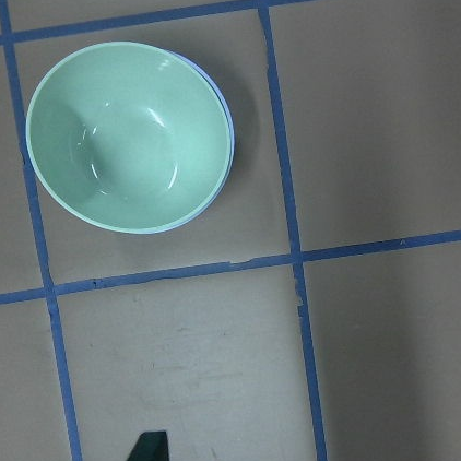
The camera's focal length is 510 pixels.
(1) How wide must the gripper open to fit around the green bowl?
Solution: Close to 0.160 metres.
